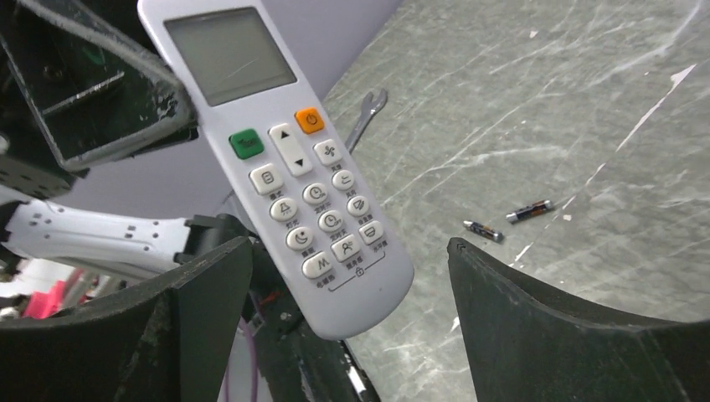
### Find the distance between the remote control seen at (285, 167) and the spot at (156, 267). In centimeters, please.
My estimate is 39.4 centimeters.

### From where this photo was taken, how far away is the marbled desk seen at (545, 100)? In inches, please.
About 15.8 inches.

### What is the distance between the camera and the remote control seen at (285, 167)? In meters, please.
Somewhere near 0.128 meters.

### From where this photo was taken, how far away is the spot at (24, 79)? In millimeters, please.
Roughly 143 millimeters from the viewpoint.

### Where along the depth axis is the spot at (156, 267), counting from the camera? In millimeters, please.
The camera is 439 millimeters from the spot at (156, 267).

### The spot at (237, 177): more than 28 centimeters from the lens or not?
No.

